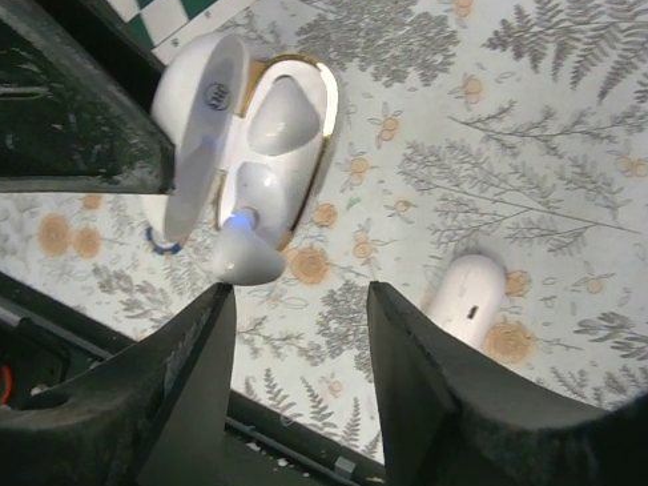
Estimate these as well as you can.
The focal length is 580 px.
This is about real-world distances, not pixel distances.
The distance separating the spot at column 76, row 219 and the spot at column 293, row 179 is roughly 42.5 cm.
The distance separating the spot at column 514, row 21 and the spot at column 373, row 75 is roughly 9.9 cm.
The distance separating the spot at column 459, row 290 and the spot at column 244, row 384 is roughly 18.8 cm.
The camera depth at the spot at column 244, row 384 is 45.2 cm.
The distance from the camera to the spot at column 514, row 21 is 37.7 cm.
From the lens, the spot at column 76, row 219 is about 51.0 cm away.
